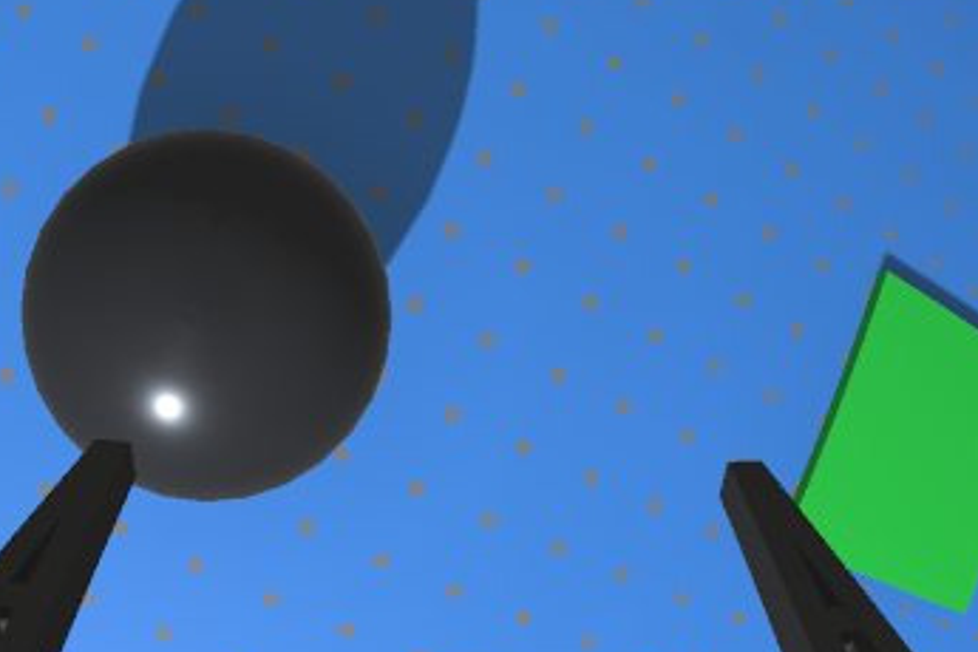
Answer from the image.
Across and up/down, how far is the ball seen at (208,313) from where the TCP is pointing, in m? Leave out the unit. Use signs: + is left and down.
[0.032, -0.008]
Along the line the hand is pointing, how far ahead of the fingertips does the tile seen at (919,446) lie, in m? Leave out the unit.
0.096
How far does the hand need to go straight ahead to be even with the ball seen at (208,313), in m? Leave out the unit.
0.028
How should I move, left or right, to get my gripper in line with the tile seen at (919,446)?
right
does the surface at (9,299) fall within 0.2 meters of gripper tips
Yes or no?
Yes
